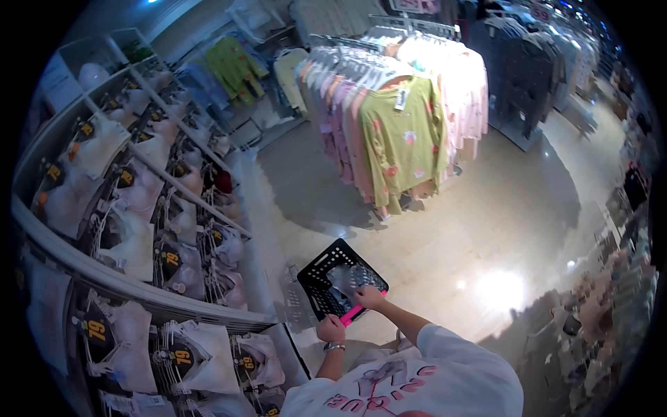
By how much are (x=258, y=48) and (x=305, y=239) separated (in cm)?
209.3

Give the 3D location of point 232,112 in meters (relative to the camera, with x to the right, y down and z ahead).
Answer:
(-1.218, -1.194, 2.049)

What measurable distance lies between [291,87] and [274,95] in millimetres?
259

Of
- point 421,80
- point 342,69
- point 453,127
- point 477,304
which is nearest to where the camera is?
point 421,80

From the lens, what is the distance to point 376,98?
711 mm

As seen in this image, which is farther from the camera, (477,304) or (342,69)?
(477,304)

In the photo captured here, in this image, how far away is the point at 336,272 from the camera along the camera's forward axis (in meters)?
1.358

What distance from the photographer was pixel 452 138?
1.041 meters

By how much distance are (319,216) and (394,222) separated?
654mm

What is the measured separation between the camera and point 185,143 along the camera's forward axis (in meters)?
1.203

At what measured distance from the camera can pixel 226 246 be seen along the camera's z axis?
3.639ft

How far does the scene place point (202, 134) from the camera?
1412mm

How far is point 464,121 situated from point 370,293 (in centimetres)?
105.5

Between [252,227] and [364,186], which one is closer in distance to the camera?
[364,186]

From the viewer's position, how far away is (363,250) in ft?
5.483

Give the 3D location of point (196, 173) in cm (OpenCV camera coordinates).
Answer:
(-88.1, -26.3, 110.2)

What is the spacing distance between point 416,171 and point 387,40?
2.714ft

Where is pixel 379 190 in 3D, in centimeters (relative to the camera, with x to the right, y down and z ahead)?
(20.6, -12.9, 105.7)

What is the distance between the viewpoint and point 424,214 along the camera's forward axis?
159.0cm

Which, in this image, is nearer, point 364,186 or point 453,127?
point 453,127

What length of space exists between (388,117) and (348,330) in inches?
53.93

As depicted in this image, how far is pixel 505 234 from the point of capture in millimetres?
1251

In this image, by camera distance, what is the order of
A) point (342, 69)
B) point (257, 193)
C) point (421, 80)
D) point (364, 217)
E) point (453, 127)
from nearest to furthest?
point (421, 80)
point (342, 69)
point (453, 127)
point (364, 217)
point (257, 193)
